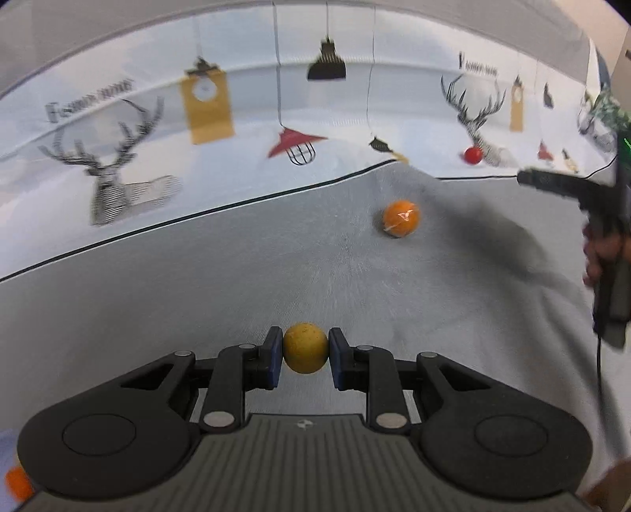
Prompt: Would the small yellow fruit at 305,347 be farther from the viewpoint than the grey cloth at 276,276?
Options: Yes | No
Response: No

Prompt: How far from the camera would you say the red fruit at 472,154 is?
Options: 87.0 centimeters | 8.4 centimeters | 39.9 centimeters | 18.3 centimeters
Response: 39.9 centimeters

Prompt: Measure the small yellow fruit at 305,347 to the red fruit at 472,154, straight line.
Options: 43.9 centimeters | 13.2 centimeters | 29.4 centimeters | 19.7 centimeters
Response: 43.9 centimeters

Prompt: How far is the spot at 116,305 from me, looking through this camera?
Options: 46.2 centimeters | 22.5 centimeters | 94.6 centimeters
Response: 22.5 centimeters

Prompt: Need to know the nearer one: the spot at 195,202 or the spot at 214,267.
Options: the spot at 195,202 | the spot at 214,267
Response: the spot at 214,267

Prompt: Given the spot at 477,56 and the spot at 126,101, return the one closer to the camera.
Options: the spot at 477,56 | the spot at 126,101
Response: the spot at 126,101

